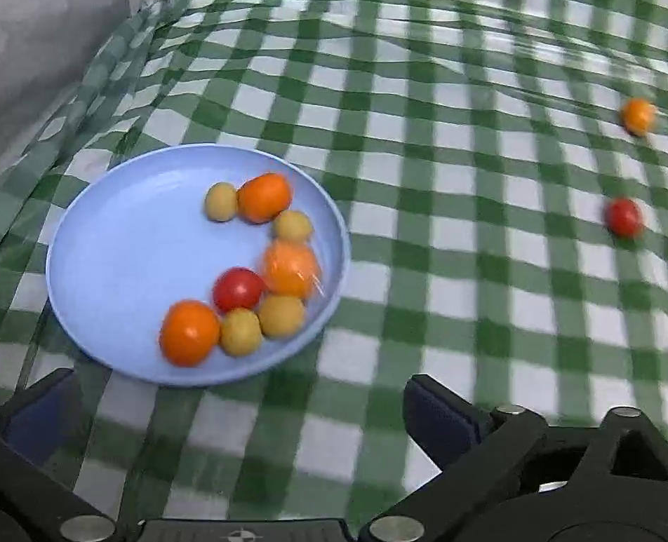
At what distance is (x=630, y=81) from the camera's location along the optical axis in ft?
1.698

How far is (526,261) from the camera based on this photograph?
373 millimetres

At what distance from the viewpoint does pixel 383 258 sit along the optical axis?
0.367 m

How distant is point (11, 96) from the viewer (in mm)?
375

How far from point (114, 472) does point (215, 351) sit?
0.308 ft

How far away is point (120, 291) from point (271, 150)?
0.178 meters

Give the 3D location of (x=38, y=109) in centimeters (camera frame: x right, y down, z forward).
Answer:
(-27.2, -15.2, 42.0)

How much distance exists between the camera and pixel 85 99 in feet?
1.369

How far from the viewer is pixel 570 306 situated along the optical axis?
1.151 feet

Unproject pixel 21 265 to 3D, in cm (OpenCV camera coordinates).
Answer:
(-22.2, -0.3, 33.0)

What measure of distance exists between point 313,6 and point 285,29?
0.233 ft

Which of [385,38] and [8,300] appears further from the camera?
[385,38]

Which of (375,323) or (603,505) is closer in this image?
(603,505)

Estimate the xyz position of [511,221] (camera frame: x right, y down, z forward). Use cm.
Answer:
(14.0, -3.7, 39.6)

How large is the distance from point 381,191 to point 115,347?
22.9cm

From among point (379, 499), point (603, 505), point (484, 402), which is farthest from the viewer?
point (484, 402)

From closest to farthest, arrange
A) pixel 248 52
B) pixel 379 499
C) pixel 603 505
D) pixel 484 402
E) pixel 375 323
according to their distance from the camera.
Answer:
pixel 603 505, pixel 379 499, pixel 484 402, pixel 375 323, pixel 248 52

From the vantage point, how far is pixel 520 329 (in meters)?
0.336

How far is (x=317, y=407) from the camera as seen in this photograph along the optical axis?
0.964ft

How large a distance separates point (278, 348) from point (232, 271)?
0.056m

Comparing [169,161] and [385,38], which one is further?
[385,38]

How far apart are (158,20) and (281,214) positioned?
1.155 ft

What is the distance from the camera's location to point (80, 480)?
25.5 centimetres
